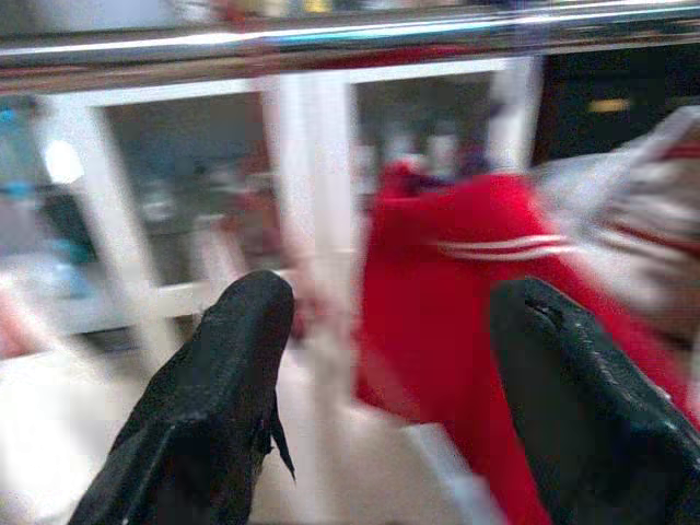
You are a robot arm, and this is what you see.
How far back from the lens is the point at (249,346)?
7.0 cm
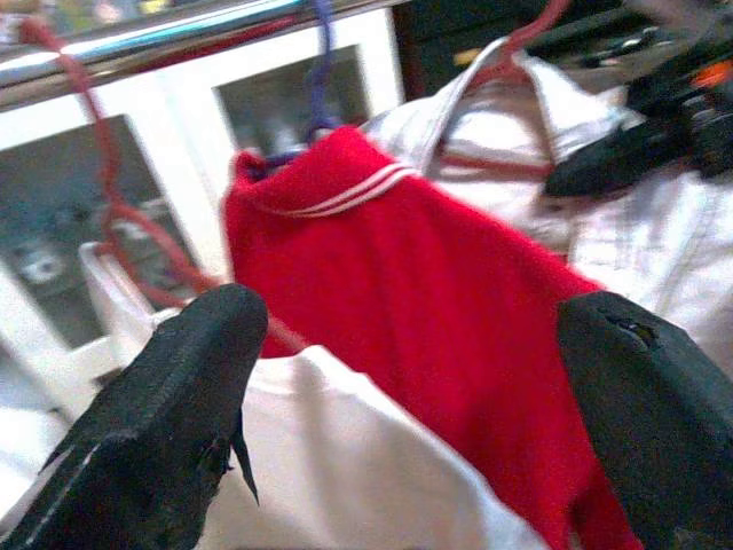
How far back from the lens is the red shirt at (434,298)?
24.2 cm
